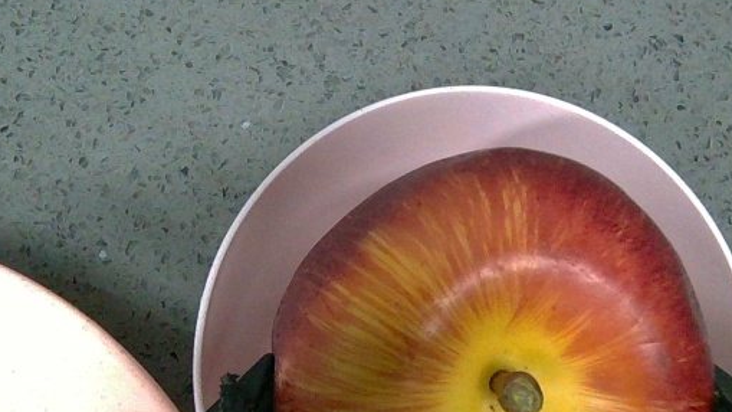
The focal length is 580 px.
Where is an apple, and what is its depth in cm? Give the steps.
Position in the image: (492, 392)
Endpoints: (277, 385), (712, 369)
Apparent size = √((712 - 277)² + (385 - 369)²) = 435 px
Real size ≈ 6.5 cm
Distance = focal length · real size / apparent size = 580 · 6.5 / 435 = 8.7 cm
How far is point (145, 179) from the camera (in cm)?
16.4
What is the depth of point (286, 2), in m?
0.18
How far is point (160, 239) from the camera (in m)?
0.16
